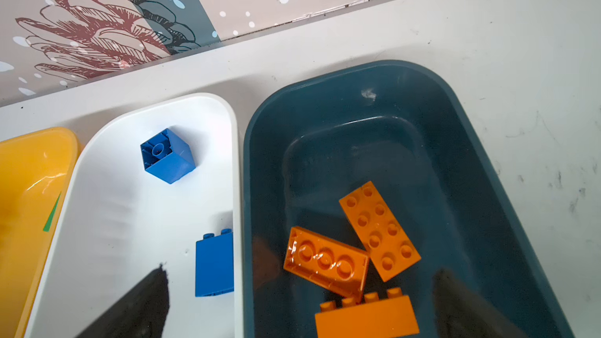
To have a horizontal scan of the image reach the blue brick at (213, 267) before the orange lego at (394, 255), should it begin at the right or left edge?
left
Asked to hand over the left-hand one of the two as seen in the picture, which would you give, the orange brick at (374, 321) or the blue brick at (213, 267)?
the blue brick
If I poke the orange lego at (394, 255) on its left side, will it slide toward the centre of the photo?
no
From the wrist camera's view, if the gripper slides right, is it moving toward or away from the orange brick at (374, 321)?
toward
